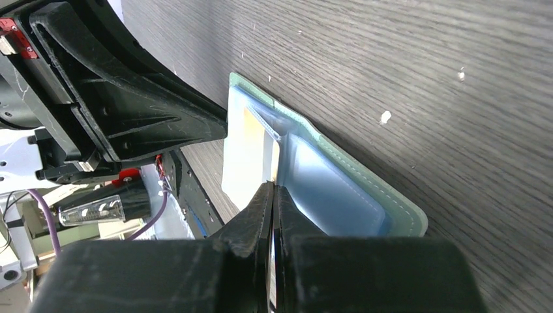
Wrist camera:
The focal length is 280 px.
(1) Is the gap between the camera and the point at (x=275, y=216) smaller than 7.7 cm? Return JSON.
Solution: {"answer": false}
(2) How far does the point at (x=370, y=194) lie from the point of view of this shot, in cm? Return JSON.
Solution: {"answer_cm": 11.7}
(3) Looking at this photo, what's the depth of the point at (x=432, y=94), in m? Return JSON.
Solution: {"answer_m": 0.091}
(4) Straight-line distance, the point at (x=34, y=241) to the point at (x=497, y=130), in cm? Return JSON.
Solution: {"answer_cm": 97.7}
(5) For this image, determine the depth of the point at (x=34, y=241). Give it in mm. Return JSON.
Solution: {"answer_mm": 727}
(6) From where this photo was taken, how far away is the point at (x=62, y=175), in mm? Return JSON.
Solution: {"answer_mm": 351}
